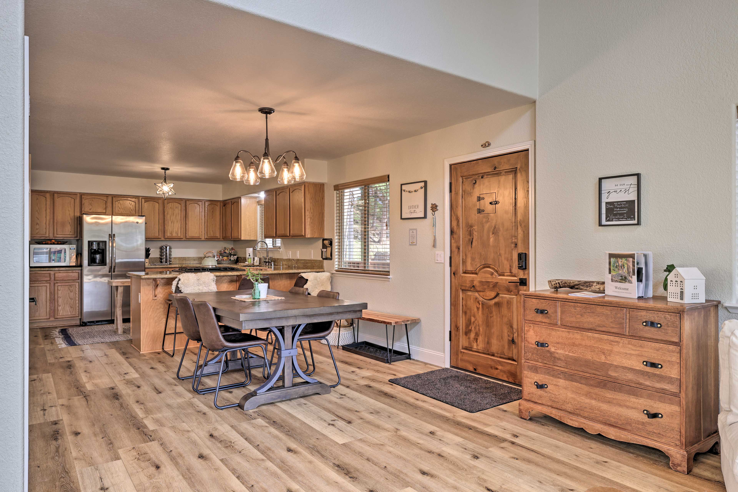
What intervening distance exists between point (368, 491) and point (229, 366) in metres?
2.70

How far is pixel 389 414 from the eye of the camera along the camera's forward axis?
338 centimetres

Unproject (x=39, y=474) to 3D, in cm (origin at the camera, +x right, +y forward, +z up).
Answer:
(-173, 249, -120)

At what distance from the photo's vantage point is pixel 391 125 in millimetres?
4590

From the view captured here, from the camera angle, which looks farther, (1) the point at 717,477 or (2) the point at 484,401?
(2) the point at 484,401

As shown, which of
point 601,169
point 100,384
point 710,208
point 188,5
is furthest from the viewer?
point 100,384

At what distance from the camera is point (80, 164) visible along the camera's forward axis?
6.76 metres

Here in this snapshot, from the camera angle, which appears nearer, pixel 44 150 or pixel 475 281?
pixel 475 281

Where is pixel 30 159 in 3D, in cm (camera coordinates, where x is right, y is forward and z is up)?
(-439, 615, 113)

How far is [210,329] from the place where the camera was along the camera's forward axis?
11.7ft

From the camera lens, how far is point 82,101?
385 cm

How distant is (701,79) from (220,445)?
366cm

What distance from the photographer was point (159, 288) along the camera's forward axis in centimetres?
554

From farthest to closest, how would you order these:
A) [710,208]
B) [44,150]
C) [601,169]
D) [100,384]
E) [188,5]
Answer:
1. [44,150]
2. [100,384]
3. [601,169]
4. [710,208]
5. [188,5]

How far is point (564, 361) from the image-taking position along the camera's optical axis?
9.94 ft

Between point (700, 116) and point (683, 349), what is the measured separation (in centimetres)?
143

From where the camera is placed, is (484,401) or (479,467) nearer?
(479,467)

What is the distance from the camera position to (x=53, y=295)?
707 cm

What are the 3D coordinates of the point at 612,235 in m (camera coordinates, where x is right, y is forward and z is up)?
(1.72, 3.35, 0.07)

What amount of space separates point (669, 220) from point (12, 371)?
3.45 meters

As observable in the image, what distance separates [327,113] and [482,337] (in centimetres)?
247

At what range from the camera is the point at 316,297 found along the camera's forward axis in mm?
4328

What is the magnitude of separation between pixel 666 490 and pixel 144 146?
225 inches
